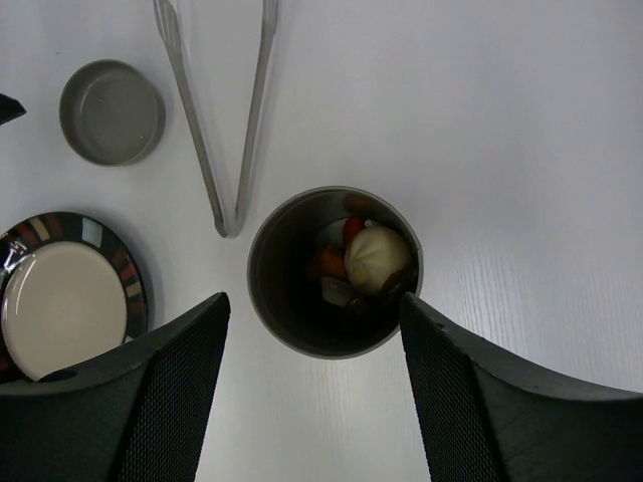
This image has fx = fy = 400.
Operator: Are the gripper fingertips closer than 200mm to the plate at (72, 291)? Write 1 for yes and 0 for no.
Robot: 0
